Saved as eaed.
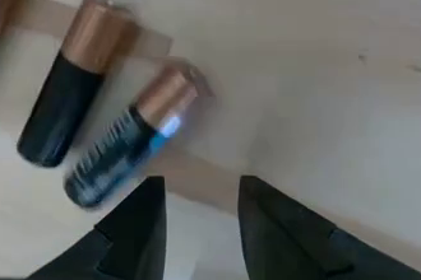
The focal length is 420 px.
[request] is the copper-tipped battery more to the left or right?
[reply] left
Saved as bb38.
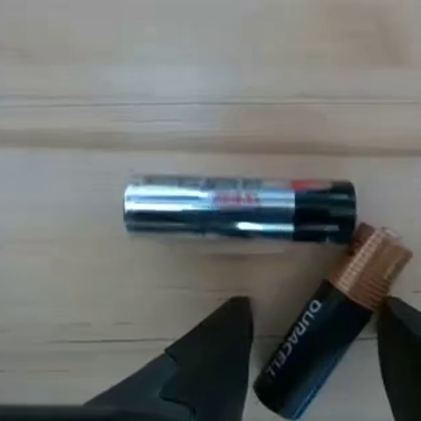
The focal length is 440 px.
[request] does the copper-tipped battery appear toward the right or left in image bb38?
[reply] right
